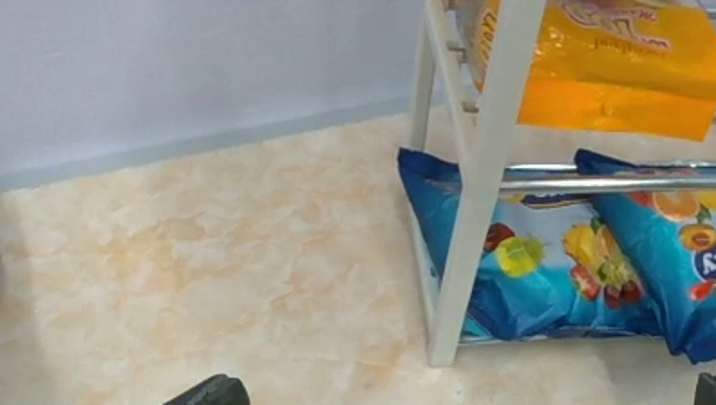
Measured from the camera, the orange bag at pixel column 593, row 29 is 41.6 cm away.
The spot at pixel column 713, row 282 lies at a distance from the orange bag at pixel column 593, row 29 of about 22.6 cm.
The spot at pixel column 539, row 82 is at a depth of 41.0 cm.
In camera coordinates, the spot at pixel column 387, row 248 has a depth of 64.6 cm.
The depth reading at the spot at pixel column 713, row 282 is 52.9 cm.
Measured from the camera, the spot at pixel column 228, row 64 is 70.4 cm away.
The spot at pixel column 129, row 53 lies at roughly 66.4 cm from the camera.
